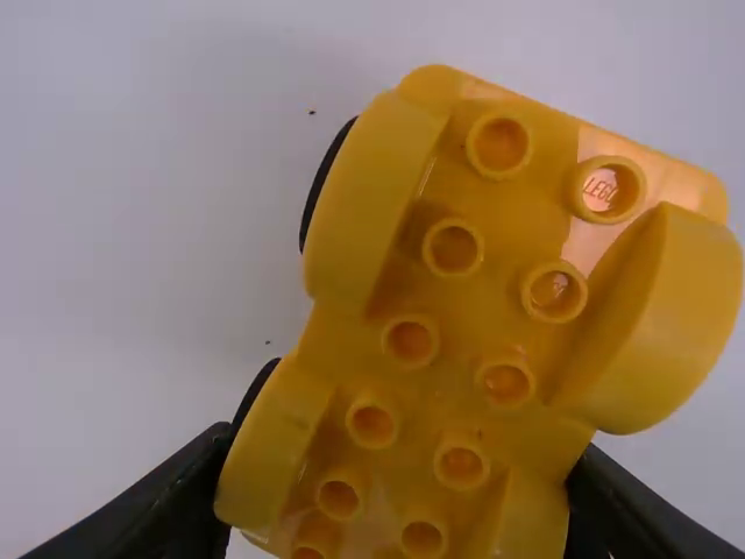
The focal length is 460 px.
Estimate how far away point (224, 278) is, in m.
0.138
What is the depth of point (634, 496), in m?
0.064
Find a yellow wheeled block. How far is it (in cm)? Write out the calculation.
Location: (454, 316)
Edges: (306, 289), (649, 426)
Size in the image = sqrt((649 - 306)^2 + (426 - 289)^2) = 369 px
Physical size: about 5.4 cm
Distance = focal length * physical size / size in the image = 460 * 5.4 / 369 = 6.7 cm
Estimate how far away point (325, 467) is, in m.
0.079
